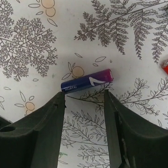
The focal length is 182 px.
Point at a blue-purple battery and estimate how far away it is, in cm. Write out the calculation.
Position in the image: (87, 81)
Opposite edges: (61, 87), (111, 75)
Size in the image = √((111 - 61)² + (87 - 75)²) = 51 px
Actual size ≈ 4.4 cm
Depth = focal length × actual size / size in the image = 182 × 4.4 / 51 = 15.7 cm
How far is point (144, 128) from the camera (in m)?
0.076
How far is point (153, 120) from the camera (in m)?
0.150
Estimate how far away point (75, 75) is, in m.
0.153
